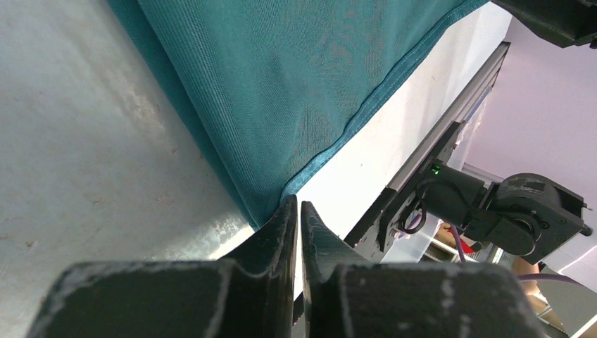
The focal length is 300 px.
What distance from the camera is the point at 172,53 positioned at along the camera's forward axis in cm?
7.8

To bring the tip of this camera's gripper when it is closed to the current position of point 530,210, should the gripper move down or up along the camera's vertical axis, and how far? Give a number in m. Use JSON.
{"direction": "down", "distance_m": 0.022}

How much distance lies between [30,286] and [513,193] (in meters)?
0.37

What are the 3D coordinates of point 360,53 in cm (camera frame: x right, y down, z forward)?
(3.1, -5.9, 15.3)

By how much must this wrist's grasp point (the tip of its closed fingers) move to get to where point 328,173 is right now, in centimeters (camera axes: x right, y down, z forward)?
(1.9, -1.6, 3.6)

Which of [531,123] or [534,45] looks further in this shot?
[531,123]

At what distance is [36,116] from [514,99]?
678 mm

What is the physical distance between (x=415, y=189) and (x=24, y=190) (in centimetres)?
34.4

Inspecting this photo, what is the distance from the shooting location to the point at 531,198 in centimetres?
29.1

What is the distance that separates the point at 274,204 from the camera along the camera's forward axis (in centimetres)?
14.4

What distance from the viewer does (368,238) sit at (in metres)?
0.31

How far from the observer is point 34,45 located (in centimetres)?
6.0

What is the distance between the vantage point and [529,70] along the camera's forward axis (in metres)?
0.51

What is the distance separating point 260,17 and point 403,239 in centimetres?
40.4

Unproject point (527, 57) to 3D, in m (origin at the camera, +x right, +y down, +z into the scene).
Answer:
(0.380, -0.188, 0.500)

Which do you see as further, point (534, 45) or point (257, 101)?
point (534, 45)

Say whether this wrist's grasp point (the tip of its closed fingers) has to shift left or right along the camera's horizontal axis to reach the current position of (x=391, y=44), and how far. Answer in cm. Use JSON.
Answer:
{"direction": "right", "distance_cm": 5.4}

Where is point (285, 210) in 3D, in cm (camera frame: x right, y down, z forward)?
(-0.6, 1.7, 12.3)

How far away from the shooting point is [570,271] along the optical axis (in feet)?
0.94

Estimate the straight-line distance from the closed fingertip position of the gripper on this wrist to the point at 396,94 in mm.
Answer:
122

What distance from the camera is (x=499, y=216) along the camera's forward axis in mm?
305

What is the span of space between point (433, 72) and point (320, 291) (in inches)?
10.45

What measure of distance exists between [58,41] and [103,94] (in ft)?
0.04

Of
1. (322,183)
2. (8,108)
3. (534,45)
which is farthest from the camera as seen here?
(534,45)

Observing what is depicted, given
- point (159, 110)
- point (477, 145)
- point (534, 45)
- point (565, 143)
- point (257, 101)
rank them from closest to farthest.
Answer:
point (159, 110) < point (257, 101) < point (534, 45) < point (565, 143) < point (477, 145)

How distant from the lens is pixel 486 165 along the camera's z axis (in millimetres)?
670
